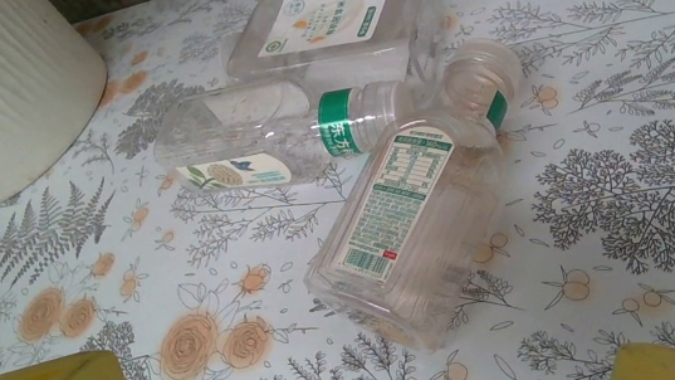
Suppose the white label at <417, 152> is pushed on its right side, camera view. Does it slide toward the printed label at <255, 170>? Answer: yes
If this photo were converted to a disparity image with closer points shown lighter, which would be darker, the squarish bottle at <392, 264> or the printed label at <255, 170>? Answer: the printed label
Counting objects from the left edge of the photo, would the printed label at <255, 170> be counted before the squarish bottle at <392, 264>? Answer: yes
